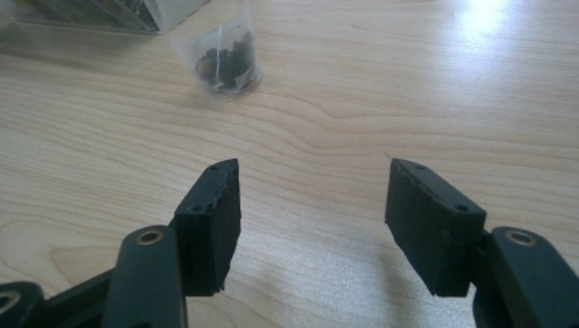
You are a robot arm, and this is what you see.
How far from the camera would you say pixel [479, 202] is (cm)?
Around 12.7 centimetres
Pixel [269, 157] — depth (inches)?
Around 6.3 inches
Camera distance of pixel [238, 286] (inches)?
Around 4.7 inches
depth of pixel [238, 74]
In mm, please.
Around 185 millimetres
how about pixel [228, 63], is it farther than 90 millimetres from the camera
Yes
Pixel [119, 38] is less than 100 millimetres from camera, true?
No
